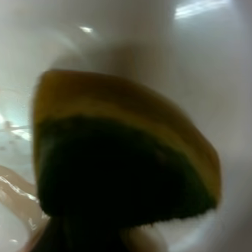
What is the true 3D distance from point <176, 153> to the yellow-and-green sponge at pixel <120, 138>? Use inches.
0.8 inches
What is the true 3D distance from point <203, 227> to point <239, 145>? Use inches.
1.4 inches
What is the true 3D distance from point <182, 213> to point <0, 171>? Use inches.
2.8 inches
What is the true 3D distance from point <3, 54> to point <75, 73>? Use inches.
0.9 inches
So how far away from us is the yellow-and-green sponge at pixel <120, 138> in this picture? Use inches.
3.3 inches
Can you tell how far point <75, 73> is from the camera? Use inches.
3.0 inches
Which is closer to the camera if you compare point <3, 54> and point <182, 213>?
point <3, 54>
